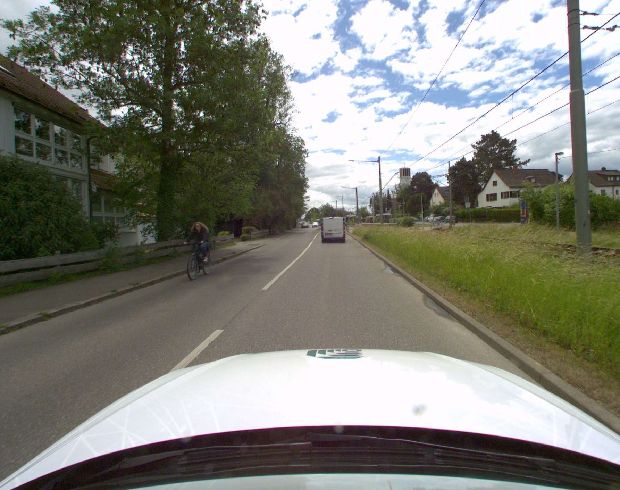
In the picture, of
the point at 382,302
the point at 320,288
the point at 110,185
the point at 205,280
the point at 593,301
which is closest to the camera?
the point at 593,301

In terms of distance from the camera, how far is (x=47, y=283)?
9.74 metres

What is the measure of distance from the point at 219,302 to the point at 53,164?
12467mm

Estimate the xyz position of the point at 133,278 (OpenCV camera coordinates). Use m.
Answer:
(-5.21, 0.96, 10.46)

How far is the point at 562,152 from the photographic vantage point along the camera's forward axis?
23.1m

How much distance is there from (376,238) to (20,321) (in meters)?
16.2

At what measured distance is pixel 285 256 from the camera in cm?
1605

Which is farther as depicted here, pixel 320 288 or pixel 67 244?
pixel 67 244

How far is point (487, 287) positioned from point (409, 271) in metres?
3.69

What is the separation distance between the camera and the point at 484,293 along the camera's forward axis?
586 cm

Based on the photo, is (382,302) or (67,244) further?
(67,244)

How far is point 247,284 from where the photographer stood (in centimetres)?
895

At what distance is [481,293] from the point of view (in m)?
5.91

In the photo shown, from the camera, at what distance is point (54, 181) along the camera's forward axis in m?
11.0

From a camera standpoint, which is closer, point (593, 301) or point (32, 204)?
point (593, 301)

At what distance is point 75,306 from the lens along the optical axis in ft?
24.1

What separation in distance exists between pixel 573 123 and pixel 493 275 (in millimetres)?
4374

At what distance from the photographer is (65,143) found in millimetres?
16416

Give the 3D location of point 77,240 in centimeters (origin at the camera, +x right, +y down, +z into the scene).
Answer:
(-757, -19, 1155)

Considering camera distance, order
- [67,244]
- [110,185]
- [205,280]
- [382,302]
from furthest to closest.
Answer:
[110,185]
[67,244]
[205,280]
[382,302]

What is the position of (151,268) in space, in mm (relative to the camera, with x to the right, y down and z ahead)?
(-5728, 812, 12787)

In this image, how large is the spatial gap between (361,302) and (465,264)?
243cm

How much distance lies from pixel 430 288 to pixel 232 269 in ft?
24.8
